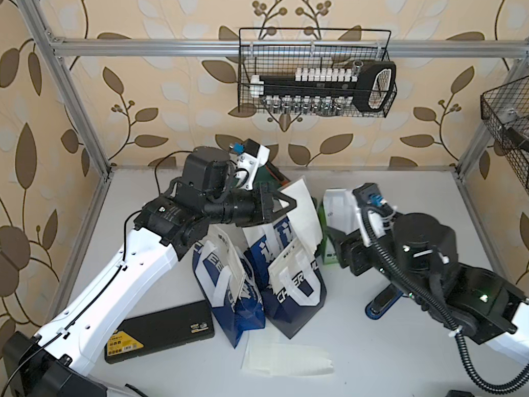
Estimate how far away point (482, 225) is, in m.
1.150
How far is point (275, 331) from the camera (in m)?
0.886
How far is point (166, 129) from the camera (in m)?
1.151
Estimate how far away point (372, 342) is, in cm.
89.1
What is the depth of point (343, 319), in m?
0.909
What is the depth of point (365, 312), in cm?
92.2
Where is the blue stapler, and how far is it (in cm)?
(375, 309), 90.9 cm
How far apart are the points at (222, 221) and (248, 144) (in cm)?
14.4
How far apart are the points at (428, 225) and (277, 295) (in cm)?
38.9
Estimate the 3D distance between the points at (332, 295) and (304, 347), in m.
0.152
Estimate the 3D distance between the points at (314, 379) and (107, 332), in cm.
53.5
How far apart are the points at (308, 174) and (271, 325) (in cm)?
53.6
